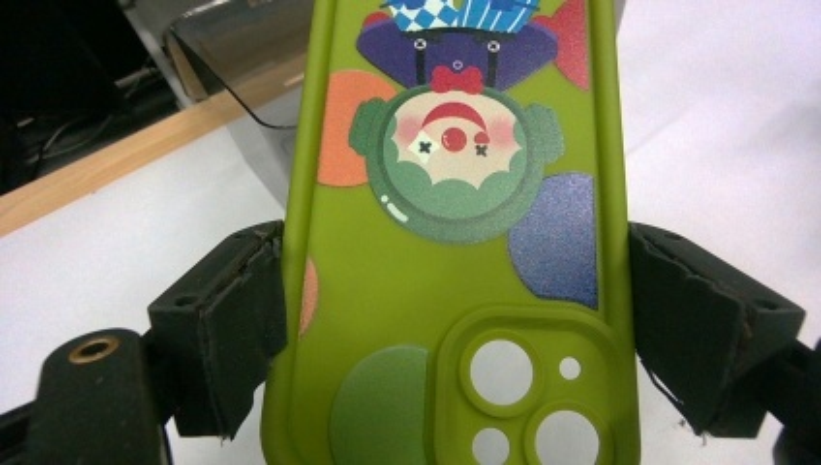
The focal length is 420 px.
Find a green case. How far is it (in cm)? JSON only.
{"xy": [457, 363], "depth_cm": 8.0}
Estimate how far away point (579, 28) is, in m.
0.094
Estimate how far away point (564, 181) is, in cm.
8.7
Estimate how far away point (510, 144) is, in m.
0.089
